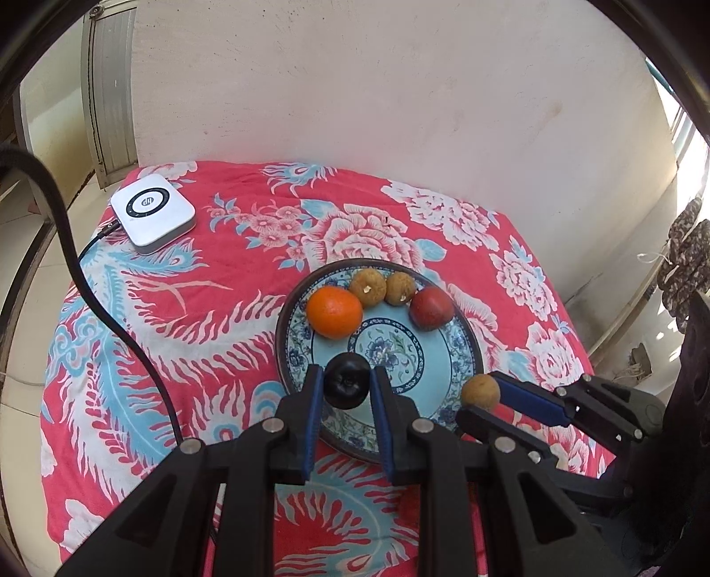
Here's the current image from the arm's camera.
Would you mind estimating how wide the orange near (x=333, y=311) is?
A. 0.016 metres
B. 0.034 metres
B

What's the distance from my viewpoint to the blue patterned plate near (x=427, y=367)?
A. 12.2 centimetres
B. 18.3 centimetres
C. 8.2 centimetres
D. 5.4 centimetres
B

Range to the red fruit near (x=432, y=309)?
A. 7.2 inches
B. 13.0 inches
A

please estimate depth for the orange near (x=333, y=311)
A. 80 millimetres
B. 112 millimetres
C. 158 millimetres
C

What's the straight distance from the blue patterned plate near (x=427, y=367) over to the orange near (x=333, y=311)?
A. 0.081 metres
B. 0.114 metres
A

